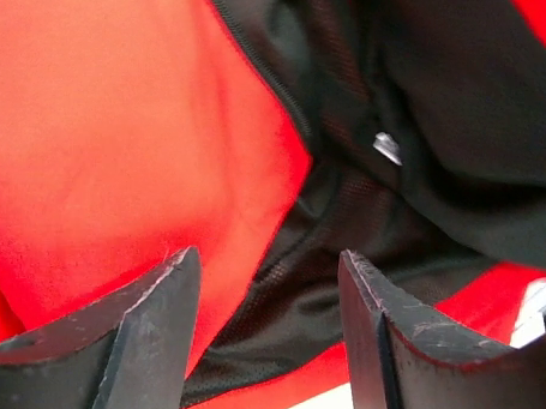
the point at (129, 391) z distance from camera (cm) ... 8.6
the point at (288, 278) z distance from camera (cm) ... 25.4
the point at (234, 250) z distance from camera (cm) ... 21.2
